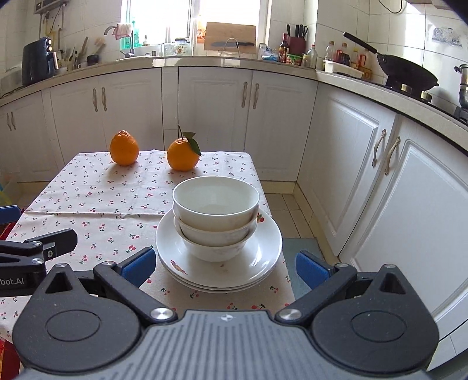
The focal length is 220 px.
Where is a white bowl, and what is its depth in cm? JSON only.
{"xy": [213, 203], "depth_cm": 31.8}
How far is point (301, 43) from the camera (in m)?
1.165
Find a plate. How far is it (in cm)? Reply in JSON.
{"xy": [260, 252], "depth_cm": 31.4}
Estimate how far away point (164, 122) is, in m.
1.121
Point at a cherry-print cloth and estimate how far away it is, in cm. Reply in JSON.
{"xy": [114, 206], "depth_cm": 40.8}
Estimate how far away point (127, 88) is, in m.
0.972
